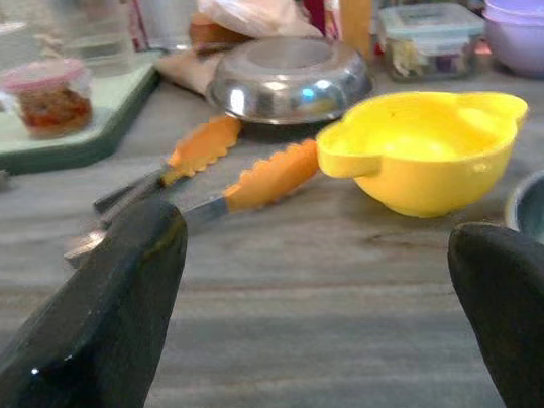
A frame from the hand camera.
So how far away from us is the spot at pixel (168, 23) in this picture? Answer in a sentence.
The camera is separated from the spot at pixel (168, 23) by 0.736 m.

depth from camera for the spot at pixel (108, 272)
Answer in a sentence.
The spot at pixel (108, 272) has a depth from the camera of 0.068 m.

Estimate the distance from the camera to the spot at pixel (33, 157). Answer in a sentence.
Measured from the camera, the spot at pixel (33, 157) is 0.387 m away.

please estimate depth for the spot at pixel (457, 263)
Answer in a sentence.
In this image, the depth of the spot at pixel (457, 263) is roughly 0.095 m.

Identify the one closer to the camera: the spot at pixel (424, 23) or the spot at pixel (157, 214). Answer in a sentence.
Between the spot at pixel (157, 214) and the spot at pixel (424, 23), the nearer to the camera turns out to be the spot at pixel (157, 214).

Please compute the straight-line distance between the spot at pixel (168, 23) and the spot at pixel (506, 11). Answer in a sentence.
In the real scene, the spot at pixel (168, 23) and the spot at pixel (506, 11) are separated by 0.552 m, point to point.

